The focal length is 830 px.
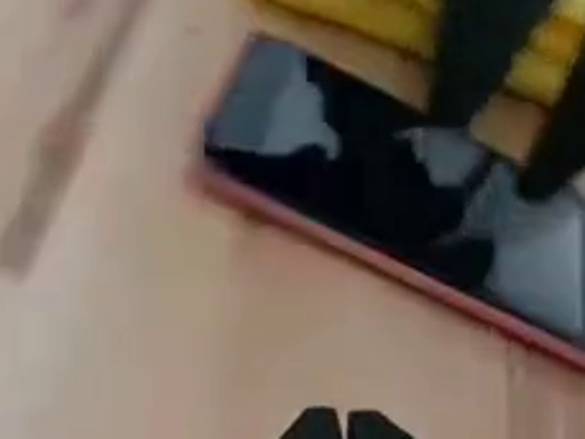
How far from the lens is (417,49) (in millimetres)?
318

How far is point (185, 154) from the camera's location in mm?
253

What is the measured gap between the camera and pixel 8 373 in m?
0.185

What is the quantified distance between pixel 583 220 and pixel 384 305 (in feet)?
0.303

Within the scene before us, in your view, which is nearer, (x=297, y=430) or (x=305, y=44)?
(x=297, y=430)

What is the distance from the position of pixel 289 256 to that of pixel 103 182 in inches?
2.26

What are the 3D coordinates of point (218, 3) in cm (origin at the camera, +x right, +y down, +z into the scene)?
(-2.7, -7.7, 30.8)

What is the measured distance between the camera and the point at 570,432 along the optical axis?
240 mm

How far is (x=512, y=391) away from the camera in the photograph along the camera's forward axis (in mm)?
242

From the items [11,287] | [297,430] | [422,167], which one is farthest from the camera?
[422,167]

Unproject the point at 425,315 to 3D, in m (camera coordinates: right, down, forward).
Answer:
(0.040, 0.029, 0.249)

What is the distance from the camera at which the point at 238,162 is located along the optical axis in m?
0.243

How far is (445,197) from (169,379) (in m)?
0.115

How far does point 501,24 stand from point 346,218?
97 mm

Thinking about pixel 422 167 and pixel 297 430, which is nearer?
pixel 297 430

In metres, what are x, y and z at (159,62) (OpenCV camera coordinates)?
(-0.044, -0.051, 0.275)

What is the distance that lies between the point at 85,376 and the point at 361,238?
92 millimetres

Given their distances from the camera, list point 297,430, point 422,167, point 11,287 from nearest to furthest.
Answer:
point 297,430, point 11,287, point 422,167

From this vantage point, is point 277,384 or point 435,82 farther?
point 435,82

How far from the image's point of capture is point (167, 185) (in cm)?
24.3

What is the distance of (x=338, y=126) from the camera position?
271 millimetres

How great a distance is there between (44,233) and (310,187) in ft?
0.256

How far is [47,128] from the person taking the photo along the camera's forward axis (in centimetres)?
23.8
